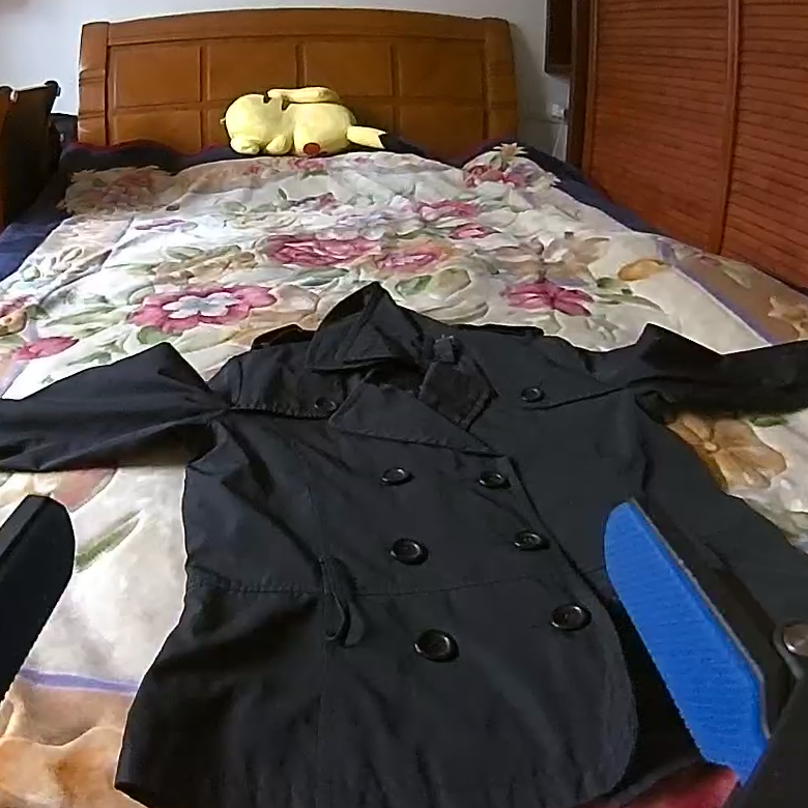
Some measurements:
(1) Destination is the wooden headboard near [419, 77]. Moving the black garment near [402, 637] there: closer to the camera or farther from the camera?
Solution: farther
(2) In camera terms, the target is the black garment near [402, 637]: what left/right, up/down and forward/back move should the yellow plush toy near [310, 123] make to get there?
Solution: right 10.9 cm, down 75.8 cm, back 139.5 cm
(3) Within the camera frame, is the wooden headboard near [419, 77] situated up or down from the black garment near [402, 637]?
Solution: up
